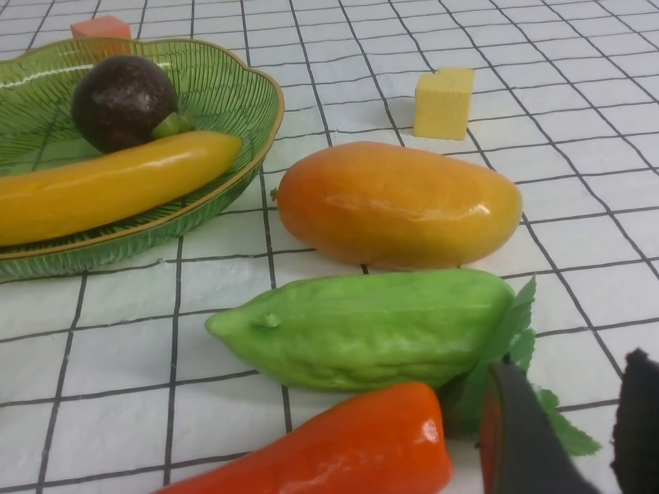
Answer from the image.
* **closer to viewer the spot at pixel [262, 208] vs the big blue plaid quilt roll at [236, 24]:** not visible
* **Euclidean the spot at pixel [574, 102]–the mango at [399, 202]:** 0.238 m
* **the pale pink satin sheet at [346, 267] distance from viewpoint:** can't see any pale pink satin sheet
